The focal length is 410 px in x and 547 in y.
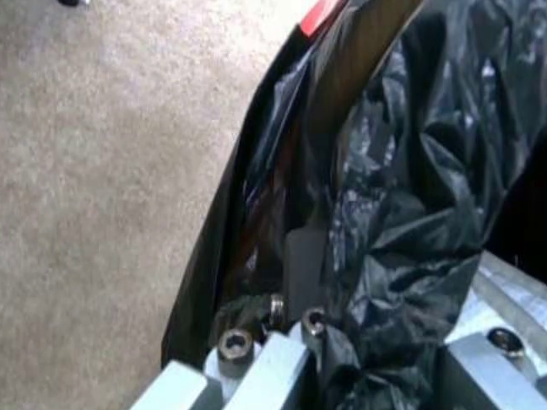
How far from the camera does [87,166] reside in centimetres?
46.2

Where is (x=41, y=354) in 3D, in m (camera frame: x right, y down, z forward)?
(-0.201, 0.098, 0.368)

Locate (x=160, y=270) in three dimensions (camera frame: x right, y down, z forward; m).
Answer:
(-0.120, 0.053, 0.449)

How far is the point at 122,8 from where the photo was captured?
58.7 cm

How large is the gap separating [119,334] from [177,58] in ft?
1.024

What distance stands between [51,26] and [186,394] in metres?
0.537

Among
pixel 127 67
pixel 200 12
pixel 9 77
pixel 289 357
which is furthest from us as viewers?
pixel 200 12

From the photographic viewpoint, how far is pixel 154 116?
0.532 meters

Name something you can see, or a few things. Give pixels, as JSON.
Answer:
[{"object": "black bag", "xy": [437, 171]}]

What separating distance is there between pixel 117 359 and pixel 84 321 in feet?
0.133

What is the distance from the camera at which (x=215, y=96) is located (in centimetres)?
59.6

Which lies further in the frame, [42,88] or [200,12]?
[200,12]

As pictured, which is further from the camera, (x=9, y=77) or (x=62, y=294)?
(x=9, y=77)

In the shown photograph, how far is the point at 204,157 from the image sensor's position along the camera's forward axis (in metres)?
0.541

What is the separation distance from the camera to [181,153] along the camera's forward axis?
527mm

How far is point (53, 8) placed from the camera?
534mm

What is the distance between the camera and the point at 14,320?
0.369 meters

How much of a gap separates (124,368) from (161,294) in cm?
6.8
